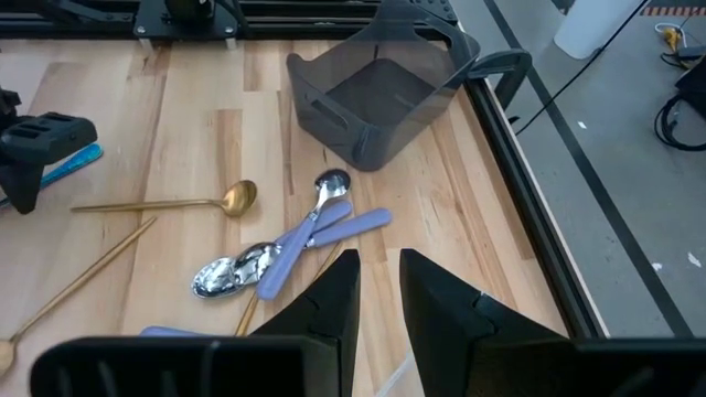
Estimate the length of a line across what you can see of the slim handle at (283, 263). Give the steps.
Physical size: about 8.6 cm
Edges: (262, 297), (312, 218)
Size in the image = sqrt((312 - 262)^2 + (297 - 218)^2) = 93 px
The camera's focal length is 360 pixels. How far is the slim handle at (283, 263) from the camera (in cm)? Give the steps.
Distance = focal length * physical size / size in the image = 360 * 8.6 / 93 = 33.3 cm
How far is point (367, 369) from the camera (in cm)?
29.4
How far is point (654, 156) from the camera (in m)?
1.601
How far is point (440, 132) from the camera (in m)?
0.441
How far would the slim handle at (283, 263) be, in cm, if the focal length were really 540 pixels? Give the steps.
Distance = focal length * physical size / size in the image = 540 * 8.6 / 93 = 49.9 cm
